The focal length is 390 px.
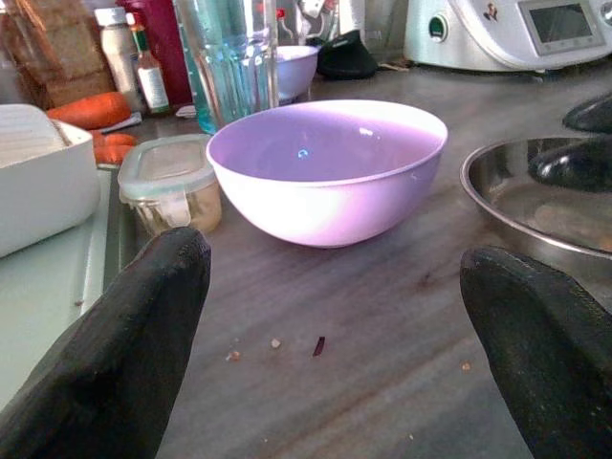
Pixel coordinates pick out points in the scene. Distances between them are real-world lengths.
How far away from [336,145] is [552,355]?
0.237m

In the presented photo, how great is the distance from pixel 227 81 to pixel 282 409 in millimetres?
278

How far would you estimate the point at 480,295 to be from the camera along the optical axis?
0.297 feet

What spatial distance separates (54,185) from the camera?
21.9 centimetres

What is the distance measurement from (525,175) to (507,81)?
0.349 m

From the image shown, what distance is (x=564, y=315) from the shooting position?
66mm

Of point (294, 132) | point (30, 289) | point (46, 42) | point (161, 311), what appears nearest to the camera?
point (161, 311)

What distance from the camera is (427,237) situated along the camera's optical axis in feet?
0.777

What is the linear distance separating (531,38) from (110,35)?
54.7 centimetres

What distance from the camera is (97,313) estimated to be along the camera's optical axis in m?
0.063

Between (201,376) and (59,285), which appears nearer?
(201,376)

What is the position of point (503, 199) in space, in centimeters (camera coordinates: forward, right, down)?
(24.8, 12.6, -2.0)

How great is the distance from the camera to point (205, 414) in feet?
0.499

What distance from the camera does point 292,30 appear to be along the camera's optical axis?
0.633 metres

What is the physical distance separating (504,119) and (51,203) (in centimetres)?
41.8

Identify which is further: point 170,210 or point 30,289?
point 170,210

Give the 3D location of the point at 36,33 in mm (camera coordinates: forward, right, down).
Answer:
(458, -320, -232)

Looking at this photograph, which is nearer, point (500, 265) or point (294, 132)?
point (500, 265)

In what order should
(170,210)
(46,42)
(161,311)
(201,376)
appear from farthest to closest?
1. (46,42)
2. (170,210)
3. (201,376)
4. (161,311)

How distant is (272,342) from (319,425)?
46 mm

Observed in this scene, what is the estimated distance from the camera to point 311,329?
0.185 metres

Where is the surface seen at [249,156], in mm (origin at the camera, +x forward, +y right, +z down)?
(259, -39, -49)

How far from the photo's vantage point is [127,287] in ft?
0.223
